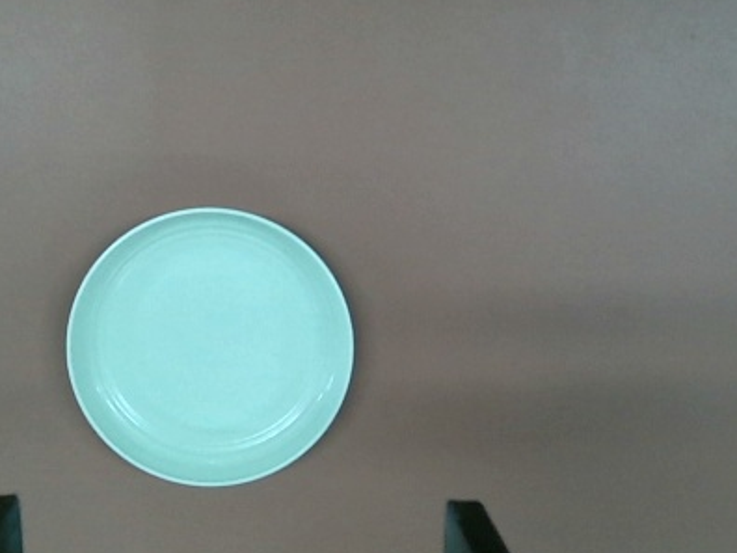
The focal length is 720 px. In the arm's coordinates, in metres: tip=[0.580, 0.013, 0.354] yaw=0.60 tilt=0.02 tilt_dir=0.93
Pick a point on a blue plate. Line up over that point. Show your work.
Blue plate: pixel (211, 330)
Going straight down, the gripper lands at: (260, 283)
Gap right in the image ≈ -0.036 m
Gap up in the image ≈ -0.033 m
Image right, in the arm's axes = (cos(yaw), sin(yaw)) = (cos(0.60), sin(0.60)) = (0.825, 0.565)
Image up, in the arm's axes = (-sin(yaw), cos(yaw)) = (-0.565, 0.825)
Move = gap right × image right + gap up × image up = -0.036 × (0.825, 0.565) + (-0.033) × (-0.565, 0.825) = (-0.011, -0.048) m
New position = tip + move = (0.580, 0.013) + (-0.011, -0.048) = (0.569, -0.035) m
Distance to move = √((-0.011)² + (-0.048)²) = 0.049 m
Lined up to begin with (within 0.02 m)? 0.049 ≥ 0.02, so no
